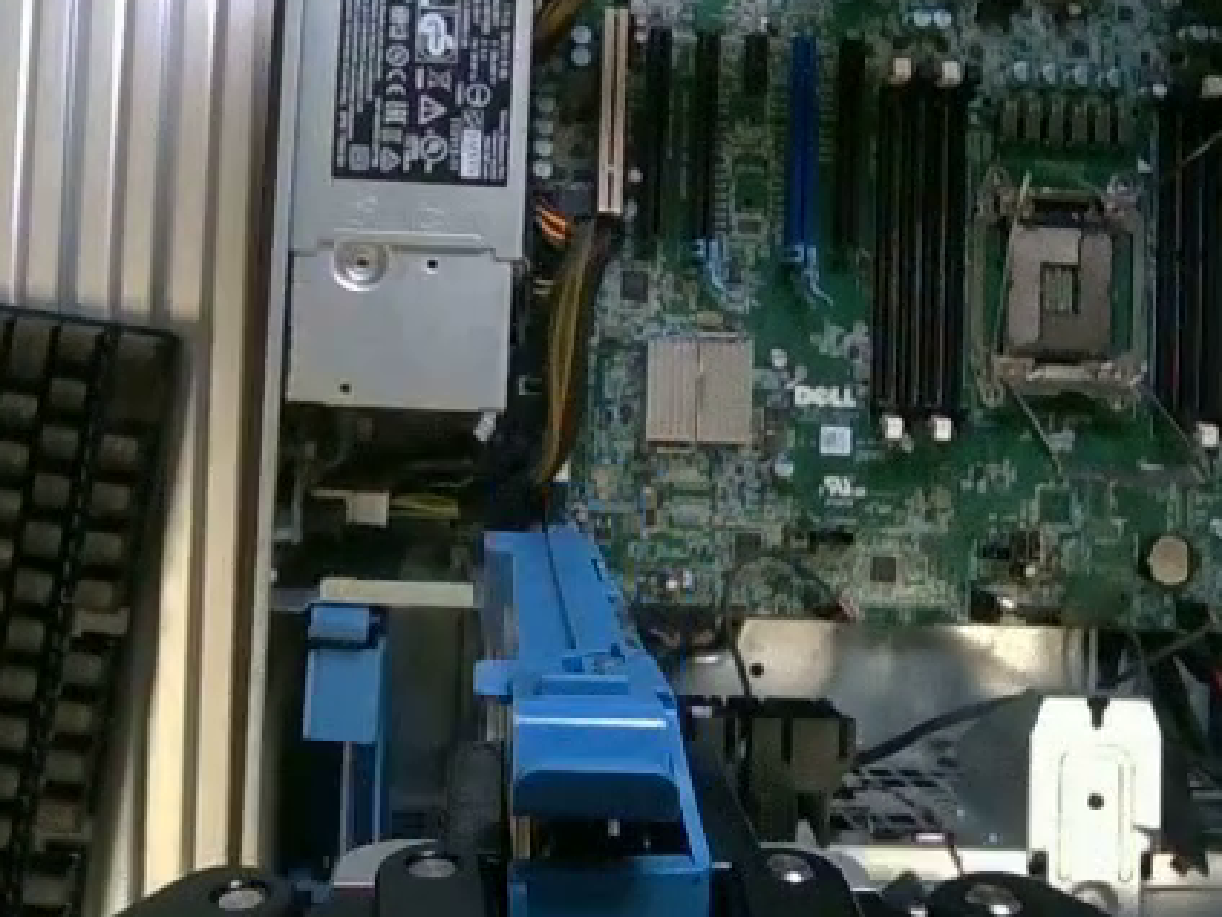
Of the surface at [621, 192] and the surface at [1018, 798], the surface at [1018, 798] is higher.
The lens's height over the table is 49 centimetres.
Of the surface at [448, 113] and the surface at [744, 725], the surface at [448, 113] is higher.
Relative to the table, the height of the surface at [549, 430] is 9 centimetres.
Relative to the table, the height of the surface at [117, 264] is 0 centimetres.
